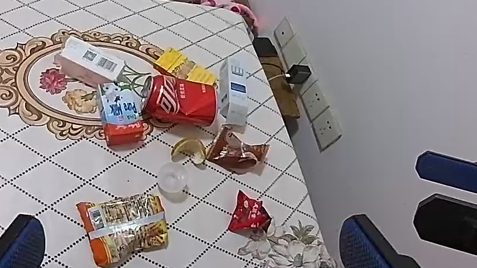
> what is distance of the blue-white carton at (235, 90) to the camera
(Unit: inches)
about 22.8in
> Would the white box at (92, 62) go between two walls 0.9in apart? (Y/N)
N
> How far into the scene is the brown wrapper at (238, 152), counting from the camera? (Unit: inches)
about 20.6in
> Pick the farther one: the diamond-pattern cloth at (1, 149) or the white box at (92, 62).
the white box
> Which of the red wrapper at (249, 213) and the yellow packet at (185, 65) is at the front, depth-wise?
the red wrapper
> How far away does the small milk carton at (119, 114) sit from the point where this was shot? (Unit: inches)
about 18.8in
